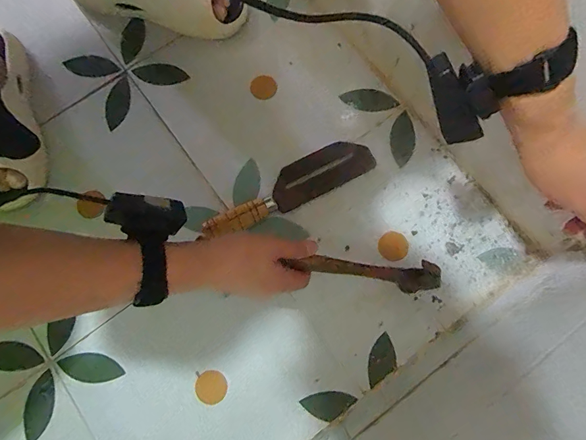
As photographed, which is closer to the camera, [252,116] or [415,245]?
[415,245]

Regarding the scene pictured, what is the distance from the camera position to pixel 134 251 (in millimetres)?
349

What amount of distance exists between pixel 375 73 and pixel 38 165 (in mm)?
489

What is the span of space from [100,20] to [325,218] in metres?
0.47

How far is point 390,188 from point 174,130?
1.056ft

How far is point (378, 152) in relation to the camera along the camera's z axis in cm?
54.1

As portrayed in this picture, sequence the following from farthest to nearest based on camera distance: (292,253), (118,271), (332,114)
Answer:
(332,114)
(292,253)
(118,271)

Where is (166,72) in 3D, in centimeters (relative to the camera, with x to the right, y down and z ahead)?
(-19.0, -22.2, 57.2)

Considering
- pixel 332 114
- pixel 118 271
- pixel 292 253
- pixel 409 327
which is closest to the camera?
pixel 118 271

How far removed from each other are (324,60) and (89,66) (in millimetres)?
359

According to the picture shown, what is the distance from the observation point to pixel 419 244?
1.688ft

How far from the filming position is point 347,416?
471mm

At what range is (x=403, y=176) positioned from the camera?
0.54 m

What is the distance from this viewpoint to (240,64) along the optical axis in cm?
58.0

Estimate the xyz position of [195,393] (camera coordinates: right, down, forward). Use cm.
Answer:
(-12.3, 22.1, 48.1)

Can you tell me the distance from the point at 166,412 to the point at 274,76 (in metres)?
0.49

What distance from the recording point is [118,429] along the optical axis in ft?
1.54

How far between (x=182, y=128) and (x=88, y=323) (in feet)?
0.98

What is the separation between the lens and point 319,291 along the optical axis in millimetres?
502

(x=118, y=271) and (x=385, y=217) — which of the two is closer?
(x=118, y=271)

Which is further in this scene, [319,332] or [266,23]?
[266,23]

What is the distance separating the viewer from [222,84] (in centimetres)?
57.7

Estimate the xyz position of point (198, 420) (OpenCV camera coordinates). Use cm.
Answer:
(-11.9, 25.2, 47.6)
